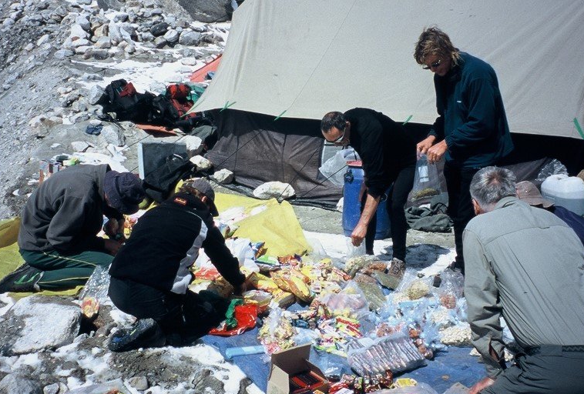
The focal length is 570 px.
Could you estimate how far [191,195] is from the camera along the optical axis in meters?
4.28

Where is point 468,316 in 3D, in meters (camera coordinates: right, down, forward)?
(0.99, 0.68, 3.36)

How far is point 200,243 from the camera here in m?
4.28

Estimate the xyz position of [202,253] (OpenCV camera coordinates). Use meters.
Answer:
(-0.90, 0.57, 5.71)

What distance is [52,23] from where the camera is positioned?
14064 millimetres

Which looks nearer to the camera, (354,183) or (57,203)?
(57,203)

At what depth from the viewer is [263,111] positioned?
8.00 metres

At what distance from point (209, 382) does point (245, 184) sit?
4.72 meters

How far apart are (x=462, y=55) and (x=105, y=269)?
11.7ft

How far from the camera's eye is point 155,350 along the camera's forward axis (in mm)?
4169

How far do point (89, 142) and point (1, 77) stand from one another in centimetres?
563

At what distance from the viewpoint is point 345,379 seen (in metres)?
3.71

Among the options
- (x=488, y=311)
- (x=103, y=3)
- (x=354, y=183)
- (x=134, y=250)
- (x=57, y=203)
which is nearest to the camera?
(x=488, y=311)

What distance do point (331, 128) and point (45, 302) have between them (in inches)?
109

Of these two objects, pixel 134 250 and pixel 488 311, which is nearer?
pixel 488 311

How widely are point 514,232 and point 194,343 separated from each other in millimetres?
2406

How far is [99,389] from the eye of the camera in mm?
3203

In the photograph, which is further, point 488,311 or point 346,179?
point 346,179

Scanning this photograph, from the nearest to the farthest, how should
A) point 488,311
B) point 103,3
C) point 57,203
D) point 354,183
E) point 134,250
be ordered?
point 488,311 < point 134,250 < point 57,203 < point 354,183 < point 103,3

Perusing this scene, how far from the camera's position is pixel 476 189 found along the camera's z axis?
3456 mm

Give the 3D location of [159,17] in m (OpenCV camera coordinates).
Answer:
(-3.41, -4.65, 14.46)

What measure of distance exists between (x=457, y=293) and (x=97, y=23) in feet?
38.6

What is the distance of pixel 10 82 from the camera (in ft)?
39.6
